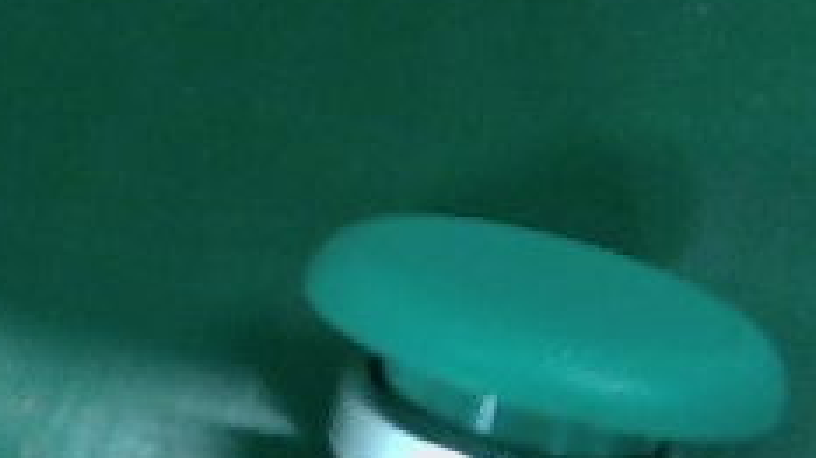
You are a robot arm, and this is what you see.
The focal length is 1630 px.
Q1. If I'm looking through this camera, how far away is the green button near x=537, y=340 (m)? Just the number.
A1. 0.12

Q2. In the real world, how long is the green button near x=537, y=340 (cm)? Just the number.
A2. 4

